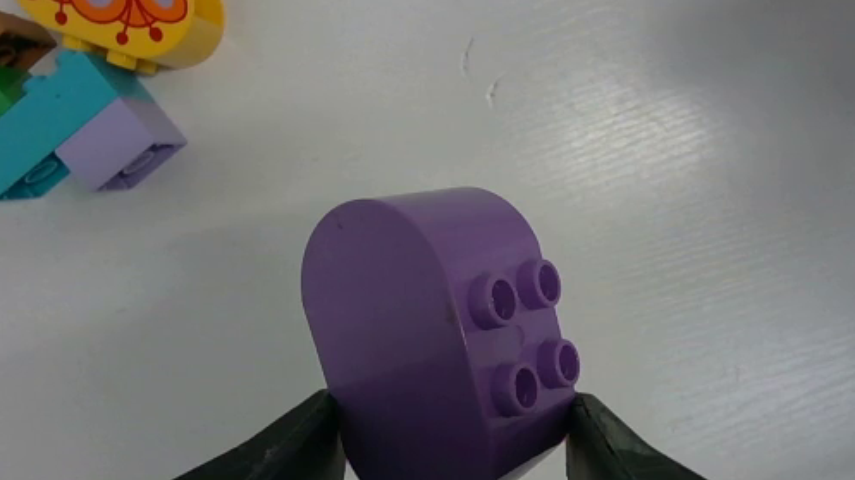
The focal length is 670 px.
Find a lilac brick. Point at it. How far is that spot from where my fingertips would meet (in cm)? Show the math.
Where the fingertips would meet: at (452, 406), depth ≈ 14.9 cm
Lilac brick: at (133, 135), depth ≈ 23.8 cm
Forward = object depth - fingertip depth = 23.8 - 14.9 = 8.9 cm
Right of the fingertips ≈ -11.8 cm
Down from the fingertips ≈ -8.7 cm
Distance = √(forward² + right² + down²) = √(8.9² + (-11.8)² + (-8.7)²) = 17.2 cm
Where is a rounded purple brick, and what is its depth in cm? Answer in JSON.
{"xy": [430, 289], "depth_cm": 11.7}
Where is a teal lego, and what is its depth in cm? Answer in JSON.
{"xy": [11, 160], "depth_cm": 23.9}
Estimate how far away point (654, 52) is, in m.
0.27
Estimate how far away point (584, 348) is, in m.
0.29
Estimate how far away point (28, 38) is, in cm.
24.2
